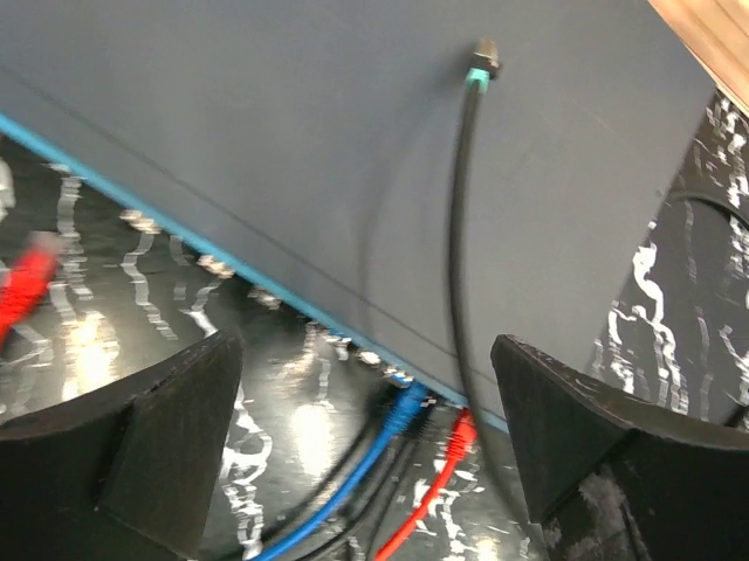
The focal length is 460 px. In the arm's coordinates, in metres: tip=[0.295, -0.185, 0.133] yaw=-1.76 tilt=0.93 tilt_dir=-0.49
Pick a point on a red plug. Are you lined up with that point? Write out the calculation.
Red plug: pixel (27, 281)
Going straight down, the gripper lands at: (293, 319)
Error right in the picture ≈ -0.126 m
Error up in the picture ≈ 0.020 m
Picture right, in the arm's axes = (cos(yaw), sin(yaw)) = (cos(-1.76), sin(-1.76)) = (-0.188, -0.982)
Picture up, in the arm's axes = (-sin(yaw), cos(yaw)) = (0.982, -0.188)
Move = error right × picture right + error up × picture up = -0.126 × (-0.188, -0.982) + 0.020 × (0.982, -0.188) = (0.043, 0.120) m
Target = tip + move = (0.295, -0.185) + (0.043, 0.120) = (0.338, -0.065) m
Length of the move = √(0.043² + 0.120²) = 0.127 m
Lined up (within 0.02 m)? 0.127 ≥ 0.02, so no
